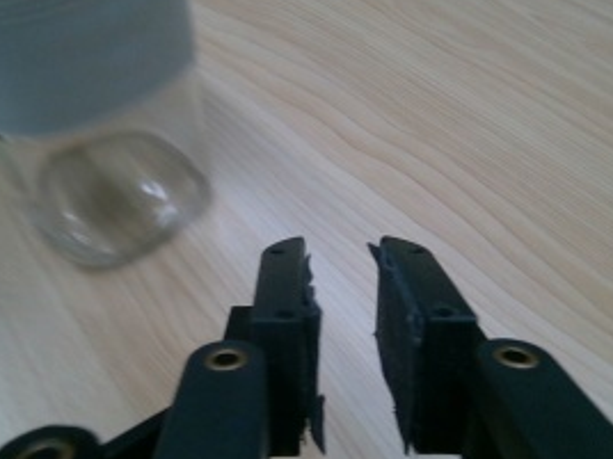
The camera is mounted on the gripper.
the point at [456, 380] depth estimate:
7.5 centimeters
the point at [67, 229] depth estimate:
20.2 centimeters
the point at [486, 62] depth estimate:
30.0 centimeters
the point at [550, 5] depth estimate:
35.0 centimeters
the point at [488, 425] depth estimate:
6.4 centimeters
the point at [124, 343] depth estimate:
17.5 centimeters
